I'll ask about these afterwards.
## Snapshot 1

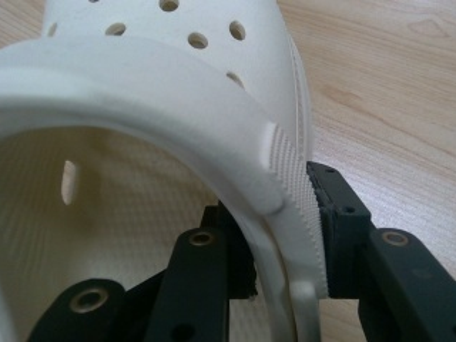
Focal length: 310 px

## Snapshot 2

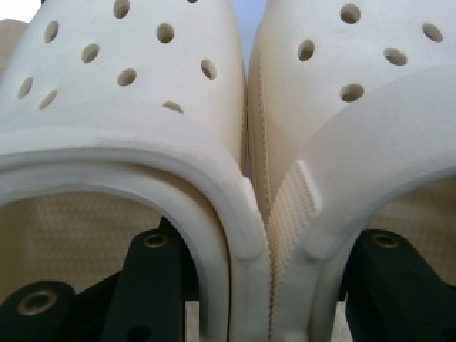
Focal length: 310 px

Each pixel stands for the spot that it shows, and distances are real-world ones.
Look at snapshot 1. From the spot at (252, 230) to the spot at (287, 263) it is 1 cm.
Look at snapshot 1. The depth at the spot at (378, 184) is 15 cm.
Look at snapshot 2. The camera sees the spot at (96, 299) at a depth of 6 cm.
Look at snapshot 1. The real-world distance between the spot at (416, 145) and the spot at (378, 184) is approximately 3 cm.
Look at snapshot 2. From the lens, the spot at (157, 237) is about 8 cm away.
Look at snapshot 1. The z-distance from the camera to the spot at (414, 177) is 14 cm.
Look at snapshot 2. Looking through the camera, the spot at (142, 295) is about 6 cm away.
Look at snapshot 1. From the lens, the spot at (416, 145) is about 15 cm away.
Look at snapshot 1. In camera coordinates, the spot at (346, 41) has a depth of 17 cm.
